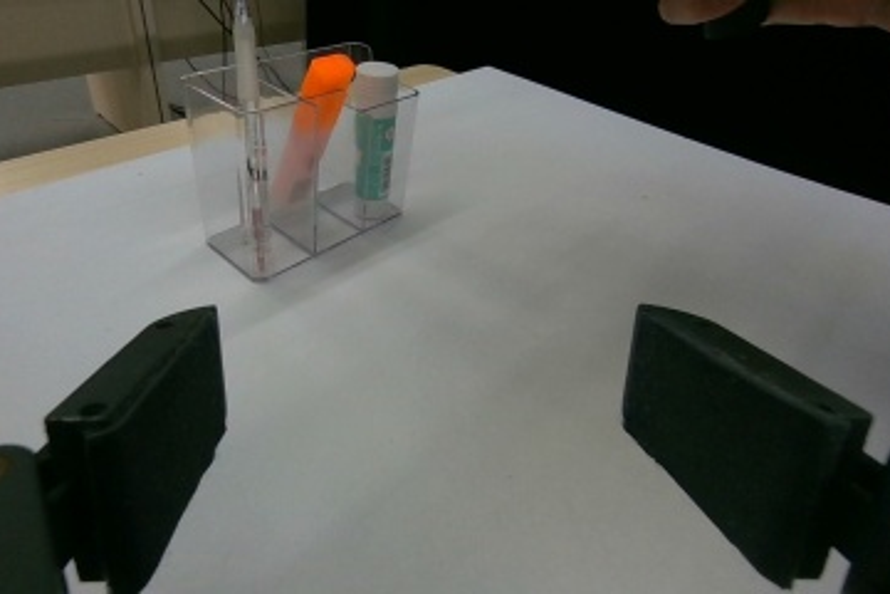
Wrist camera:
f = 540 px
How much distance separates the camera from the orange highlighter at 330,73 in centimetres?
=> 28 centimeters
Figure out the length of the orange highlighter at 330,73. Report lengths in centimetres.
=> 8 centimeters
What's the distance from my viewpoint to the white pen at 258,199 in centimetres?
=> 28 centimeters
how far apart the orange highlighter at 330,73 and the white pen at 258,199
Report lengths in centimetres.
=> 8 centimeters
